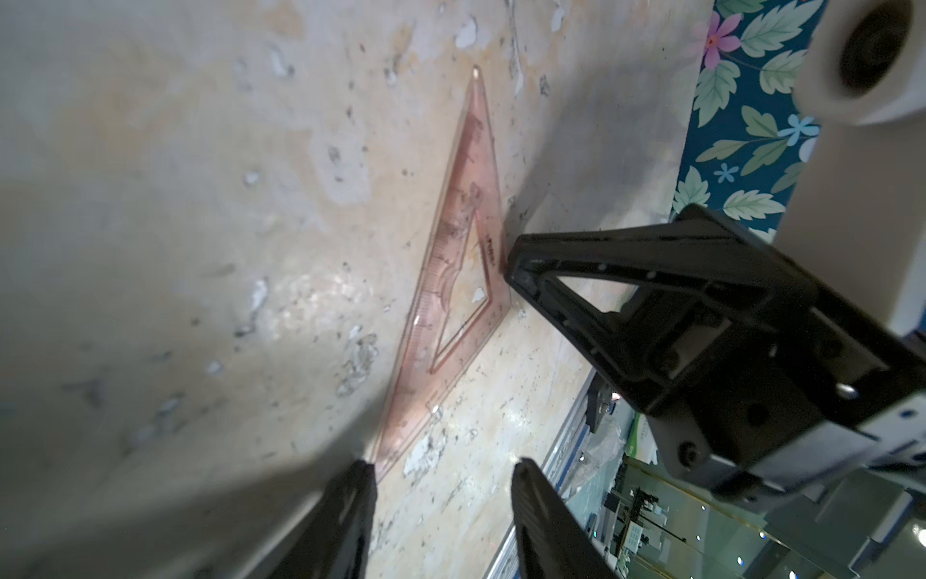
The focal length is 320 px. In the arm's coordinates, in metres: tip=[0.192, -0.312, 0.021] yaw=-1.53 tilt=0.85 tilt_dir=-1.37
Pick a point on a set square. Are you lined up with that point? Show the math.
Set square: pixel (450, 281)
Going straight down, the gripper lands at: (447, 474)
Gap right in the picture ≈ 0.016 m
Gap up in the picture ≈ 0.049 m
Picture right, in the arm's axes = (cos(yaw), sin(yaw)) = (cos(-1.53), sin(-1.53)) = (0.041, -0.999)
Picture up, in the arm's axes = (-sin(yaw), cos(yaw)) = (0.999, 0.041)
Move = gap right × picture right + gap up × picture up = 0.016 × (0.041, -0.999) + 0.049 × (0.999, 0.041) = (0.050, -0.014) m
Goal = tip + move = (0.192, -0.312) + (0.050, -0.014) = (0.242, -0.326) m
Length of the move = √(0.050² + (-0.014)²) = 0.052 m
Lined up (within 0.02 m)? 0.052 ≥ 0.02, so no
